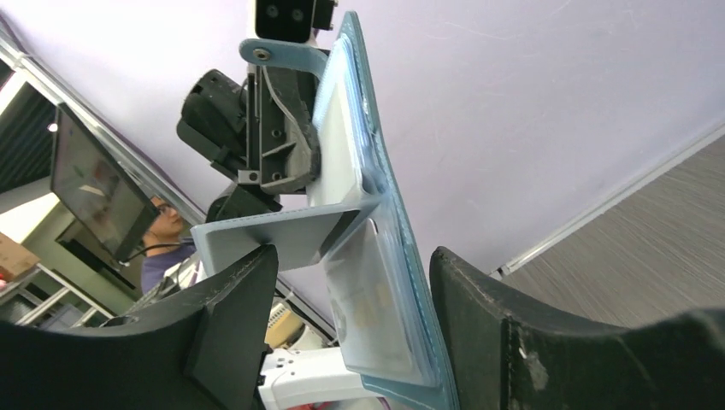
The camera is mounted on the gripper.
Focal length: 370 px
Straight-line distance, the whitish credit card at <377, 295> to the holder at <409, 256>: 24 millimetres.
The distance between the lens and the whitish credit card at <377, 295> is 133 millimetres.
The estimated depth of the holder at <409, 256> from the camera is 117 millimetres.
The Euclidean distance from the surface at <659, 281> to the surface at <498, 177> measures 300 millimetres.
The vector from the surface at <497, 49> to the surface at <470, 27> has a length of 57 millimetres.
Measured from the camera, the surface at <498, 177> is 692 millimetres away.
